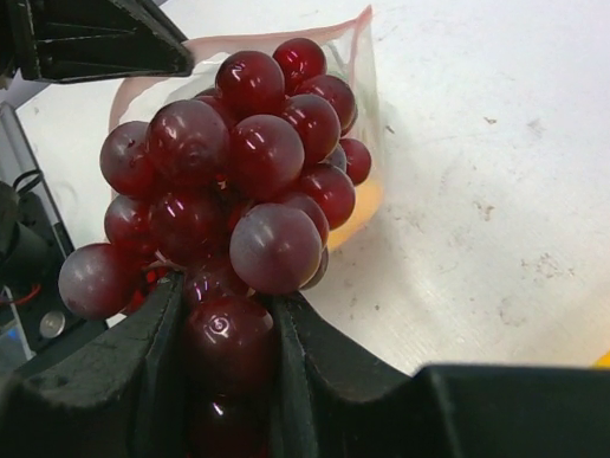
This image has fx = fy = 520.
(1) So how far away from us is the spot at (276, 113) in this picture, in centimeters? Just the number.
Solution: 14.3
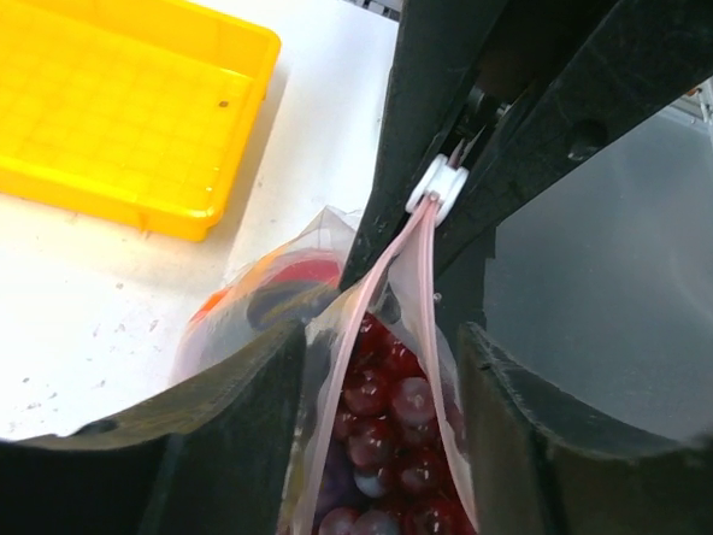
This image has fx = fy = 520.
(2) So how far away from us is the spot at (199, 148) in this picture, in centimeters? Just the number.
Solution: 52.5
